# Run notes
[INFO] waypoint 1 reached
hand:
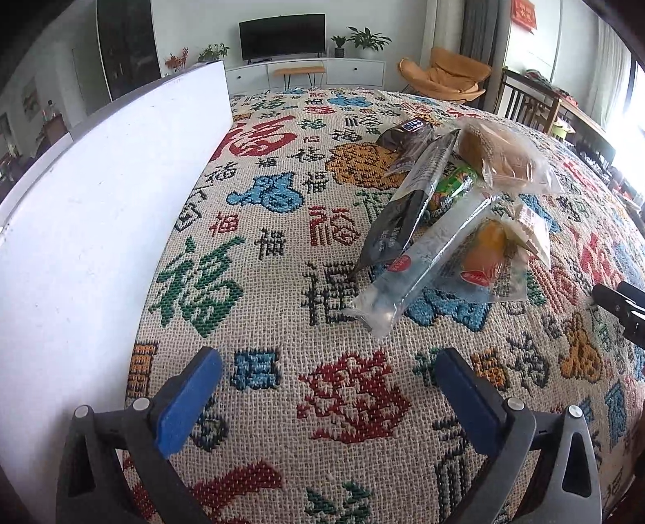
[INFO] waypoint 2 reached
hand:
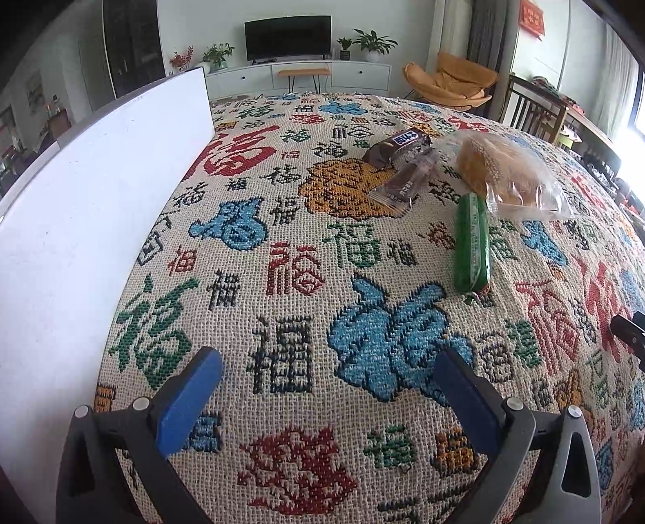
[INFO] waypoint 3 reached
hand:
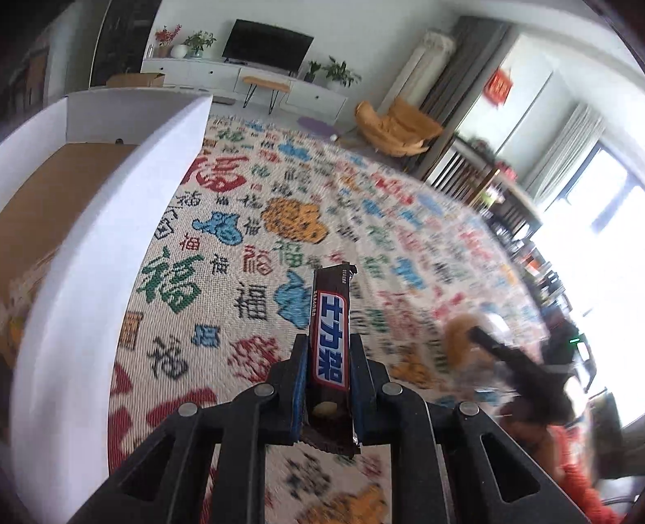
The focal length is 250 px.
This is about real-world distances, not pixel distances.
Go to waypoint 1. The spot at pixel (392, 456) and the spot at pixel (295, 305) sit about 86 mm from each other.
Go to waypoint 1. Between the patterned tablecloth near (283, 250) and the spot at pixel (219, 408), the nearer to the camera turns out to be the spot at pixel (219, 408).
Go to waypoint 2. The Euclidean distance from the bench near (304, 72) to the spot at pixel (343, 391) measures 2547 mm.
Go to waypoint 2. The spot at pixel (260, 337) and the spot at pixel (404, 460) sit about 88 mm from each other.
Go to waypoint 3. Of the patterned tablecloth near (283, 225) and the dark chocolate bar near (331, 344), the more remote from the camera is the patterned tablecloth.
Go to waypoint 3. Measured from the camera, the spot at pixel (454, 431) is 57 mm away.
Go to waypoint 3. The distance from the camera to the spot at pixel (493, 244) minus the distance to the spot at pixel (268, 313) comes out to 465 mm.
